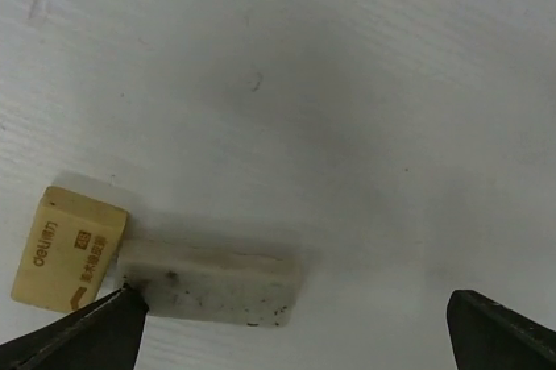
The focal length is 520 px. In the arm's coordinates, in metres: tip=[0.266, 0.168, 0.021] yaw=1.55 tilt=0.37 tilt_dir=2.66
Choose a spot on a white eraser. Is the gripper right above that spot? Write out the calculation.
White eraser: at (224, 283)
Spot straight below the gripper: (286, 279)
Gap right in the picture ≈ -0.019 m
Gap up in the picture ≈ 0.002 m
Picture right, in the arm's axes = (cos(yaw), sin(yaw)) = (cos(1.55), sin(1.55)) = (0.021, 1.000)
Picture up, in the arm's axes = (-sin(yaw), cos(yaw)) = (-1.000, 0.021)
Move = gap right × picture right + gap up × picture up = -0.019 × (0.021, 1.000) + 0.002 × (-1.000, 0.021) = (-0.002, -0.019) m
Goal = tip + move = (0.266, 0.168) + (-0.002, -0.019) = (0.264, 0.149) m
Distance to move = √((-0.002)² + (-0.019)²) = 0.019 m
Lined up (within 0.02 m)? 0.019 < 0.02, so yes
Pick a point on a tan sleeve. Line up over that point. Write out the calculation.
Tan sleeve: at (74, 249)
Spot straight below the gripper: (286, 279)
Gap right in the picture ≈ -0.057 m
Gap up in the picture ≈ 0.020 m
Picture right, in the arm's axes = (cos(yaw), sin(yaw)) = (cos(1.55), sin(1.55)) = (0.021, 1.000)
Picture up, in the arm's axes = (-sin(yaw), cos(yaw)) = (-1.000, 0.021)
Move = gap right × picture right + gap up × picture up = -0.057 × (0.021, 1.000) + 0.020 × (-1.000, 0.021) = (-0.021, -0.057) m
Goal = tip + move = (0.266, 0.168) + (-0.021, -0.057) = (0.245, 0.111) m
Distance to move = √((-0.021)² + (-0.057)²) = 0.061 m
Lined up before the move (within 0.02 m)? 0.061 ≥ 0.02, so no
